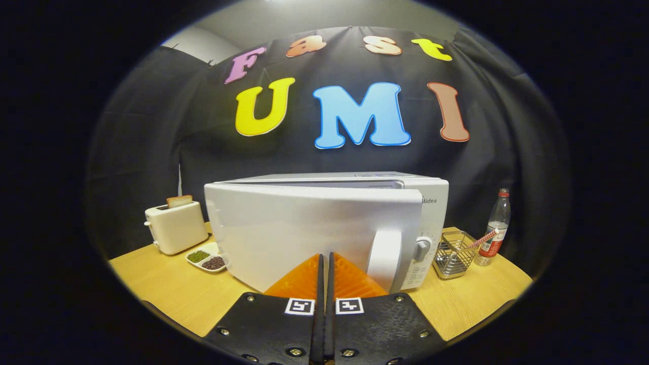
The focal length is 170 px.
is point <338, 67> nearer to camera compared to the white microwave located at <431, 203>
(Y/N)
N
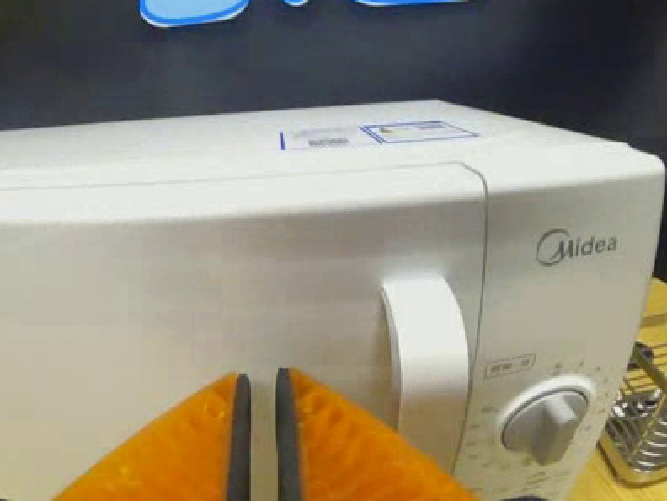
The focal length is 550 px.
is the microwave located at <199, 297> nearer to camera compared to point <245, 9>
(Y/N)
Y
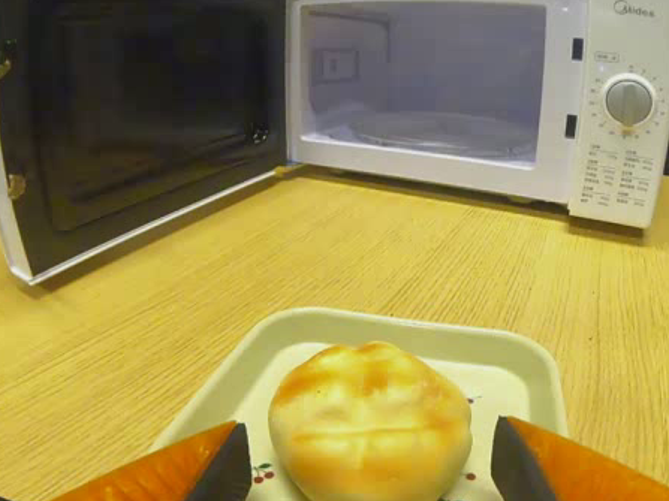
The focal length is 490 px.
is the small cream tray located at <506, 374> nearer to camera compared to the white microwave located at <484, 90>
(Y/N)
Y
